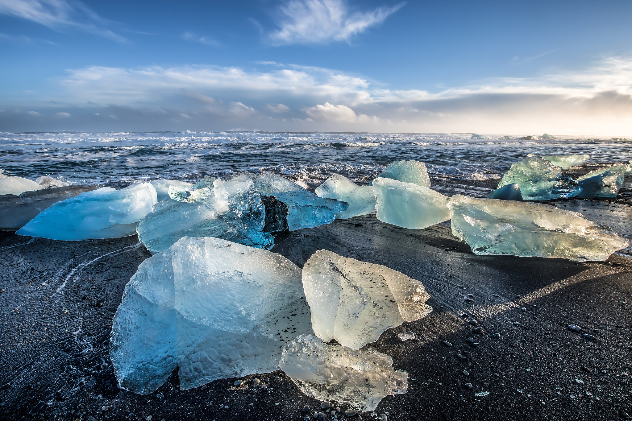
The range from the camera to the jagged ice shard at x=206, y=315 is 133.4 centimeters.
